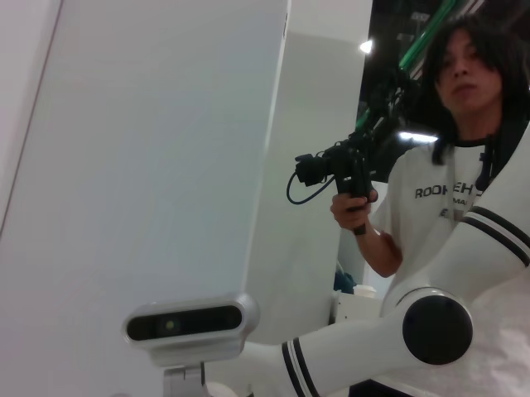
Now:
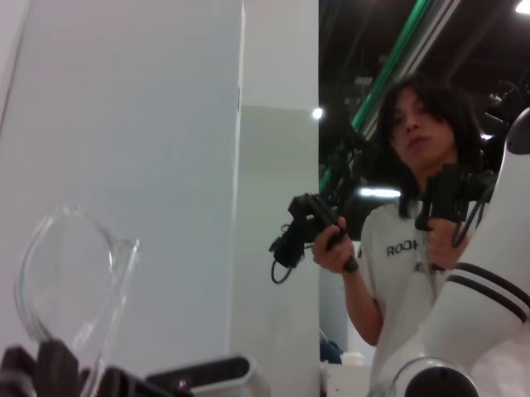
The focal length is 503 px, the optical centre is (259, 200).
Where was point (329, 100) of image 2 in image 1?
[380, 34]
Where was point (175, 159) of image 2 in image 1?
[217, 79]
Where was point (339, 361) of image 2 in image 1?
[351, 292]
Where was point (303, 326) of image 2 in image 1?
[321, 256]
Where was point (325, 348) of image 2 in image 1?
[340, 279]
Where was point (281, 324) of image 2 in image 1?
[301, 252]
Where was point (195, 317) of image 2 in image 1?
[221, 230]
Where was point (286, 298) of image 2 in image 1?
[309, 228]
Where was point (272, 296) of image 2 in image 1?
[295, 225]
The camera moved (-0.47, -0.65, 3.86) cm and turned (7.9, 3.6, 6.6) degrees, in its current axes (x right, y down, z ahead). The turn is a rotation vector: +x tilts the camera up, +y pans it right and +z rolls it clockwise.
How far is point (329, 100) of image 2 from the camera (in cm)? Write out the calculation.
Match in image 1: (380, 34)
Lens distortion: small
With the camera's turn undone = (380, 34) rotated by (-7.9, -3.6, -6.6) degrees = (328, 99)
Shift in x = 328 - 329 = -1 px, too small to triangulate
Estimated depth ≈ 507.5 cm
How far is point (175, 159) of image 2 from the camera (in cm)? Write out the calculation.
Match in image 1: (217, 79)
Lens distortion: small
With the camera's turn undone = (217, 79) rotated by (-7.9, -3.6, -6.6) degrees = (177, 157)
Shift in x = 177 - 175 = 2 px, too small to triangulate
Estimated depth ≈ 85.5 cm
